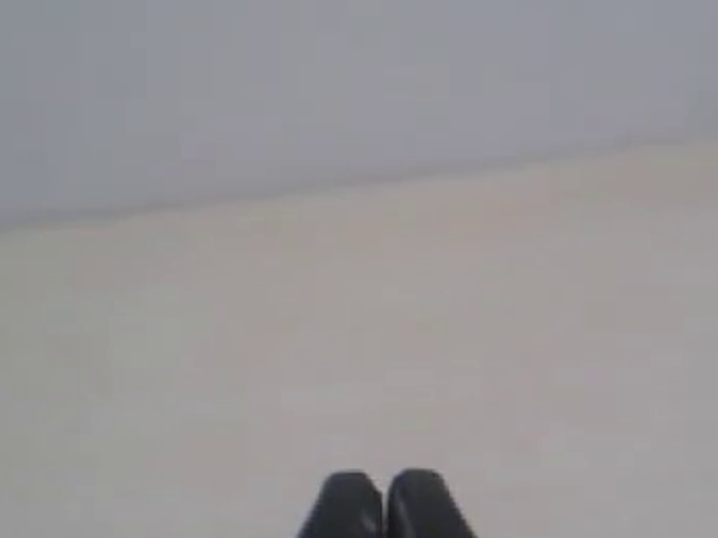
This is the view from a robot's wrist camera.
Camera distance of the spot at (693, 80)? Approximately 46.8 cm.
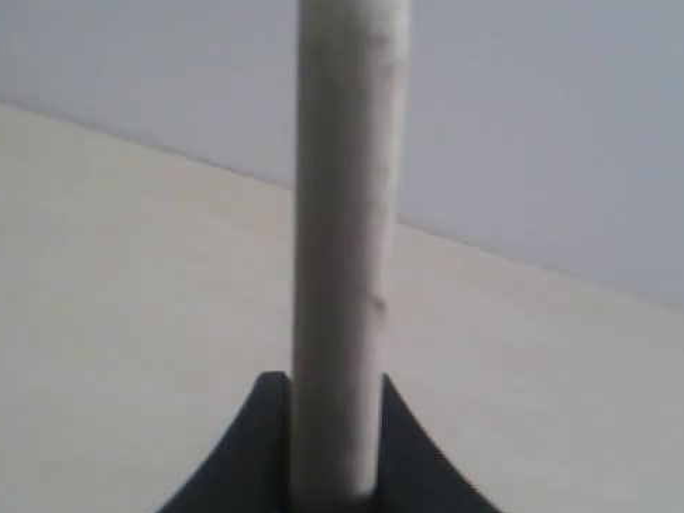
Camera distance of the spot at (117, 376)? Approximately 27.4 cm.
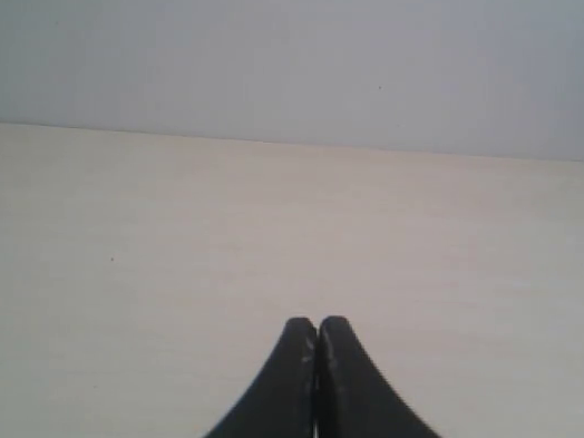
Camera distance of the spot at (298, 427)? Approximately 7.7 cm.
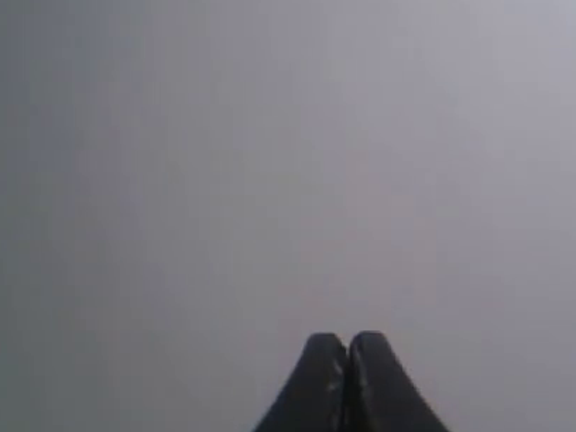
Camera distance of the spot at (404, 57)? Approximately 43.4 cm.
